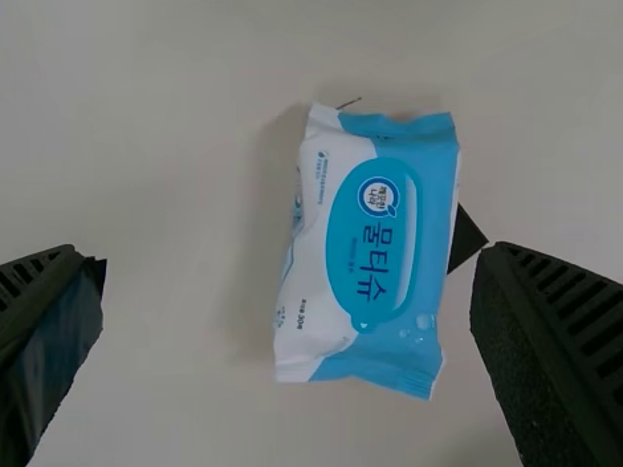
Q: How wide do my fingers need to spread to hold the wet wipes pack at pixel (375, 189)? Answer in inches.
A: 2.9 in
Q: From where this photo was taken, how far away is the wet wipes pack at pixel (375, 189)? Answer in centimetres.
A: 24.7 cm
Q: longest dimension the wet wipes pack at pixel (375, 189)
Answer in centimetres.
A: 13.7 cm
